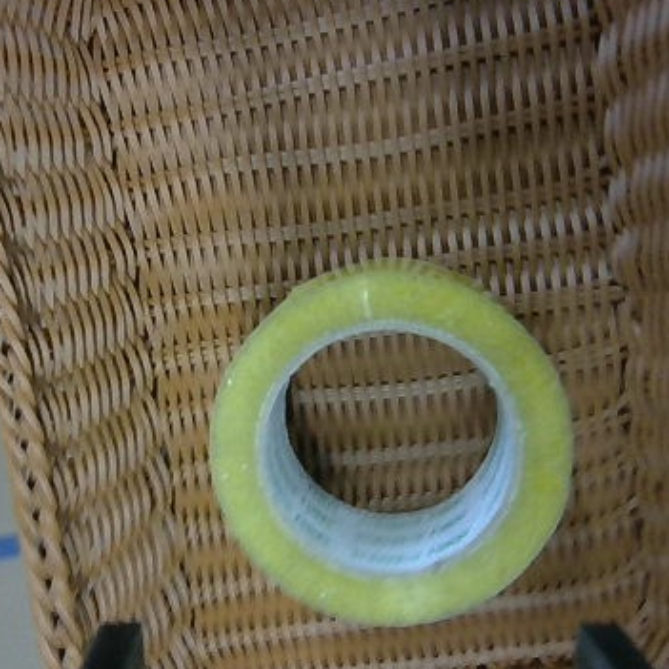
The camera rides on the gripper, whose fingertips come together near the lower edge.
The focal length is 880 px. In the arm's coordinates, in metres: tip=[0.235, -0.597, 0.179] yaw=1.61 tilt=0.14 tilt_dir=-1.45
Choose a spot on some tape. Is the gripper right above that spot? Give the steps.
Tape: pixel (427, 565)
Spot straight below the gripper: (389, 438)
Offset right in the picture ≈ 0.014 m
Offset up in the picture ≈ -0.033 m
Picture right, in the arm's axes = (cos(yaw), sin(yaw)) = (cos(1.61), sin(1.61)) = (-0.039, 0.999)
Picture up, in the arm's axes = (-sin(yaw), cos(yaw)) = (-0.999, -0.039)
Move = offset right × picture right + offset up × picture up = 0.014 × (-0.039, 0.999) + (-0.033) × (-0.999, -0.039) = (0.032, 0.015) m
Target = tip + move = (0.235, -0.597) + (0.032, 0.015) = (0.267, -0.582) m
Length of the move = √(0.032² + 0.015²) = 0.035 m
Lined up (within 0.02 m)? 0.035 ≥ 0.02, so no
